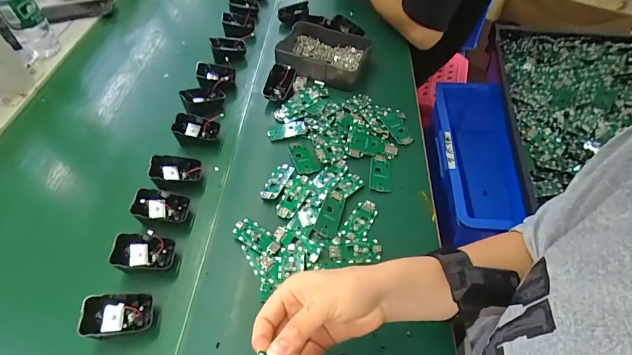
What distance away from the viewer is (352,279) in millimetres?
318

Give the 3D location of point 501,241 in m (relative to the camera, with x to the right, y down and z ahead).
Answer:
(0.201, 0.069, 0.399)

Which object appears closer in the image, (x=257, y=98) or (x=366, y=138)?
(x=366, y=138)

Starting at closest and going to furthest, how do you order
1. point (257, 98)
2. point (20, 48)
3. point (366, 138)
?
point (366, 138) < point (257, 98) < point (20, 48)

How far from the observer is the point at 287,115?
23.81 inches

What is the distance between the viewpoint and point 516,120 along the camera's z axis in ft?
2.25

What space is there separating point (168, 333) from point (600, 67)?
0.91m

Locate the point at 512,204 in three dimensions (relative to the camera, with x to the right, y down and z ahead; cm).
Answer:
(50.5, 6.9, 94.6)

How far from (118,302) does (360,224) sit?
0.30 meters

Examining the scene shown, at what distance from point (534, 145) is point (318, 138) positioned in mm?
405

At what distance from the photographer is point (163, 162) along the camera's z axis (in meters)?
0.53

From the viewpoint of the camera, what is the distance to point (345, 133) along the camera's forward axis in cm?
58.4

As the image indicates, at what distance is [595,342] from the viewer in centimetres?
20.7

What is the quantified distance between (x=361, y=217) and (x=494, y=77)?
65.5 centimetres

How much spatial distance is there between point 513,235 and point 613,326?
206 millimetres

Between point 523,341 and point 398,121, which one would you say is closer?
point 523,341

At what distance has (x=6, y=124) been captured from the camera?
622mm

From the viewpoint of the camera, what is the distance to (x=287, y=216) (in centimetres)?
49.0

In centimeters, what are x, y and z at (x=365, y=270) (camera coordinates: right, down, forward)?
(4.5, 8.4, 33.4)

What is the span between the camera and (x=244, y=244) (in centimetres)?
46.4

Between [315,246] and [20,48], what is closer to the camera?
[315,246]

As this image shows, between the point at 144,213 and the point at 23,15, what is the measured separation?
1.715 feet

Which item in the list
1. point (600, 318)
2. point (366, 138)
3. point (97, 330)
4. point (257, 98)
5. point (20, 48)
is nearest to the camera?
point (600, 318)
